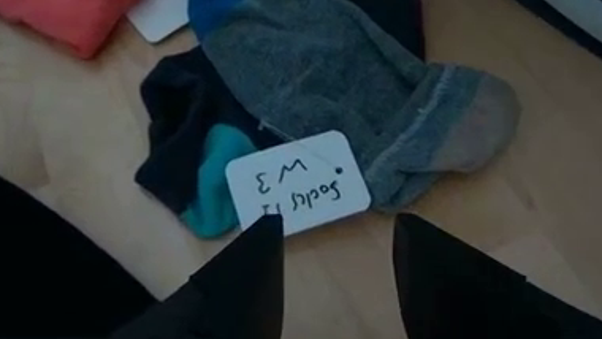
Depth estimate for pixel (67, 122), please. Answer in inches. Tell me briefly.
The depth of pixel (67, 122) is 9.1in.
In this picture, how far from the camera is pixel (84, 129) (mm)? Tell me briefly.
From the viewpoint of this photo, pixel (84, 129) is 230mm away.
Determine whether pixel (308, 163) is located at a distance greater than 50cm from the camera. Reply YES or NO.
NO
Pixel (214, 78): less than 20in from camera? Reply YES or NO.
YES
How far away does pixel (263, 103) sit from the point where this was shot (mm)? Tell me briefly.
The camera is separated from pixel (263, 103) by 219mm.
